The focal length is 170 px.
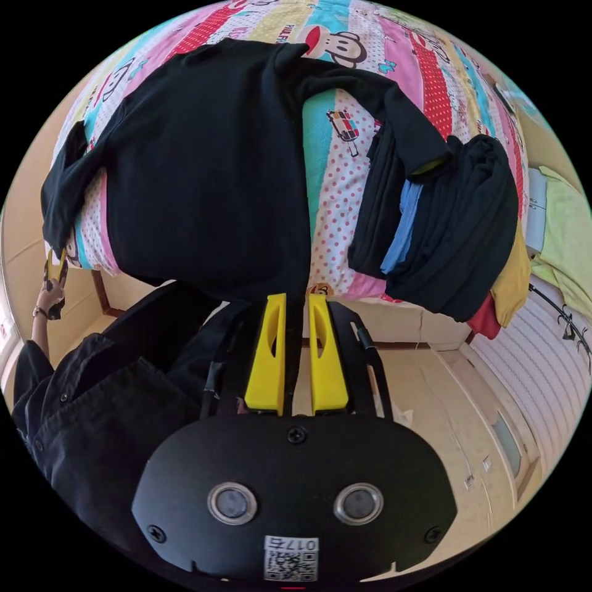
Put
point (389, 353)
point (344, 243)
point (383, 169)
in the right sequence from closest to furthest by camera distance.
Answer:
point (383, 169) → point (344, 243) → point (389, 353)

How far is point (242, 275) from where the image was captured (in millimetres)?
317

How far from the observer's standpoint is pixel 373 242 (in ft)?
0.873

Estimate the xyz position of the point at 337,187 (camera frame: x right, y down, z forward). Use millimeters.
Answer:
(75, -207, 265)

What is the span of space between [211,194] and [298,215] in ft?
0.497

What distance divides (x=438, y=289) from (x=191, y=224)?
433mm

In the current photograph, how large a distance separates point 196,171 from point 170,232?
4.73 inches

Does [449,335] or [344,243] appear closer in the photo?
[344,243]

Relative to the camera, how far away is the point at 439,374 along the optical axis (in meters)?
1.137

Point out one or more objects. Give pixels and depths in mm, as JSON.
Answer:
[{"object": "black long sleeve", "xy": [209, 166], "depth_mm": 209}, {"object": "bed", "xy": [345, 204], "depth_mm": 276}]

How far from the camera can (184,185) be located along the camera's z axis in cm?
21.8

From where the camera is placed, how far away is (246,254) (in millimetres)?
293

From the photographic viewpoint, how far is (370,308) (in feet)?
4.073

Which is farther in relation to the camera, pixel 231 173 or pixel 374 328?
pixel 374 328

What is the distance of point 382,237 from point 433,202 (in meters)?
0.107

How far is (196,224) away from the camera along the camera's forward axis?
0.836 feet

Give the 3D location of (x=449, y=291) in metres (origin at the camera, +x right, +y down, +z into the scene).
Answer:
(0.261, -0.018, 0.223)

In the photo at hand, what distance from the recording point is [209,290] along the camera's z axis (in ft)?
1.124
